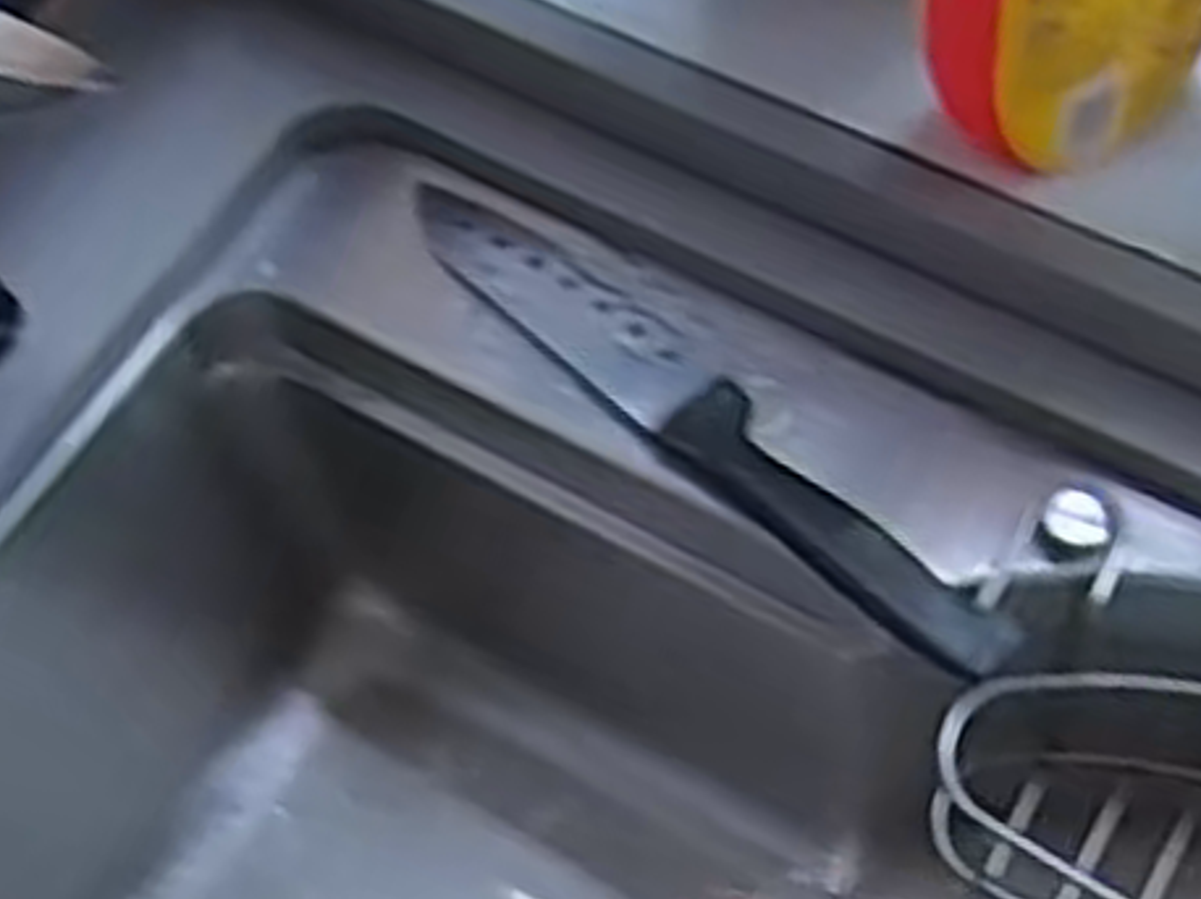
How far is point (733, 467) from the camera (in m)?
0.52
